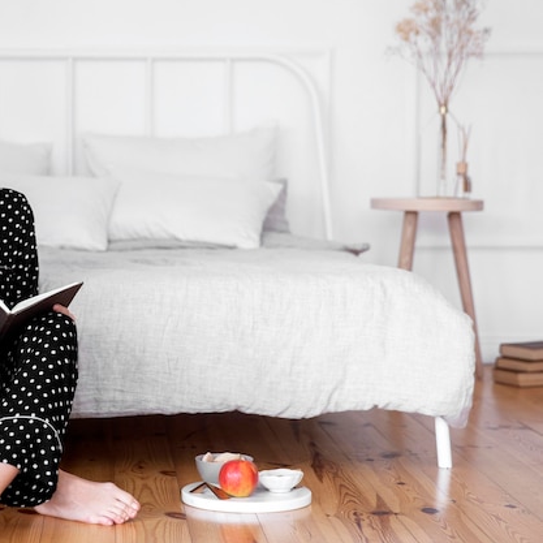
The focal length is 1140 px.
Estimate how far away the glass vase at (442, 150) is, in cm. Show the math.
Edge pixels: (443, 103), (441, 196)
Real size ≈ 32.5 cm
Size in pixels = √((443 - 441)² + (196 - 103)²) = 93 px
Distance = focal length · real size / size in pixels = 1140 · 32.5 / 93 = 398.4 cm
